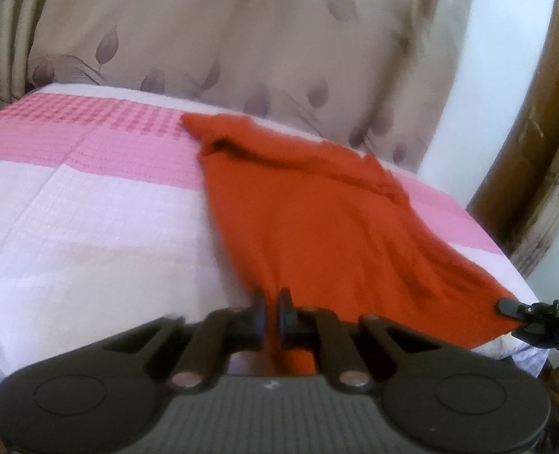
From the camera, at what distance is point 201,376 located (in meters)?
0.06

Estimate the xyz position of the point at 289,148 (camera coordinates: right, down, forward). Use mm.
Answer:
(16, -128, 454)

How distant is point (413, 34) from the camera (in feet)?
1.75

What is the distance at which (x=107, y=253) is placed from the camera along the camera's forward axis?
19.1 cm

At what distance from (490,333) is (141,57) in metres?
0.75

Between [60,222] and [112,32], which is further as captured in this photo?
[112,32]

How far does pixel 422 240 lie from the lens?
39.1 cm

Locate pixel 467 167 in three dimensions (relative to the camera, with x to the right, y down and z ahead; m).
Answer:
(0.689, -0.217, 0.866)

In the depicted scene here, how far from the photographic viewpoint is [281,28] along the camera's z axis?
512mm

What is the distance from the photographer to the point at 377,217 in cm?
40.6

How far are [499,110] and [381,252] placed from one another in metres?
0.89

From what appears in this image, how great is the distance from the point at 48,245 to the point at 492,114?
1.17 meters

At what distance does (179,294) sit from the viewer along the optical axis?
19.3cm

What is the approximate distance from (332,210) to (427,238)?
0.17 meters

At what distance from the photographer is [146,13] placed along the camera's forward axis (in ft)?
1.40

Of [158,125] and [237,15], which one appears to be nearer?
[158,125]

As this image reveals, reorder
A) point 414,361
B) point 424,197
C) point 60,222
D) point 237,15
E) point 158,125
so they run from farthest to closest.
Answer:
point 424,197
point 237,15
point 158,125
point 60,222
point 414,361

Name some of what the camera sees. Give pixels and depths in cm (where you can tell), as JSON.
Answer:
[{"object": "wooden post", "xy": [531, 125]}, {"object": "orange garment", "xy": [324, 217], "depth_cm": 35.1}, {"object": "beige curtain", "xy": [237, 49], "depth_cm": 52.4}]
